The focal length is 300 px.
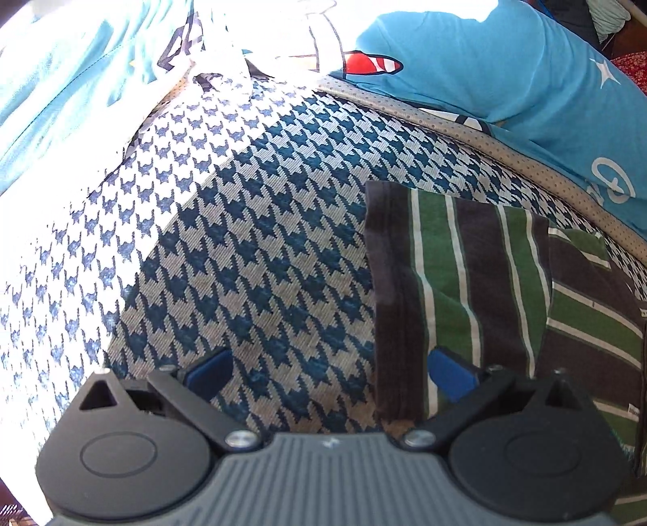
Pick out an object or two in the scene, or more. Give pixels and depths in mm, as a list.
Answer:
- houndstooth bed cover (251, 251): 189 mm
- striped garment (477, 283): 189 mm

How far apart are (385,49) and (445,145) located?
0.13 meters

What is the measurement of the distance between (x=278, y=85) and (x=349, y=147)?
0.433 feet

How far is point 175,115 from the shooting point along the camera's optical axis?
9.35 inches

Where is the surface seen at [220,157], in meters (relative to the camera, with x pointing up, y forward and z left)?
(0.098, 0.217, 0.088)

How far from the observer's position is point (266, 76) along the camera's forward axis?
0.29 m

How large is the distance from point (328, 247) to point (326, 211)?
0.098 ft

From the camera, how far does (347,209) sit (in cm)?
21.2

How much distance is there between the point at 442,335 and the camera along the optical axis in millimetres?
171

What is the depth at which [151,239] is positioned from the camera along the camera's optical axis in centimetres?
18.0

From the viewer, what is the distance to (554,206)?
0.820ft

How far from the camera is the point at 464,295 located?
0.18 meters

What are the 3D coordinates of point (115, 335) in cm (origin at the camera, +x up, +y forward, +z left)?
(-3.5, 14.9, 13.3)

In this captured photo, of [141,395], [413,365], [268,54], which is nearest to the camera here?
[141,395]

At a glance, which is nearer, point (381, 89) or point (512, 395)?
point (512, 395)

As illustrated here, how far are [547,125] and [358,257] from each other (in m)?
0.27

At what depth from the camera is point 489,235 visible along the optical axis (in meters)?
0.21

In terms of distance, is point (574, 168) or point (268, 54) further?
point (268, 54)
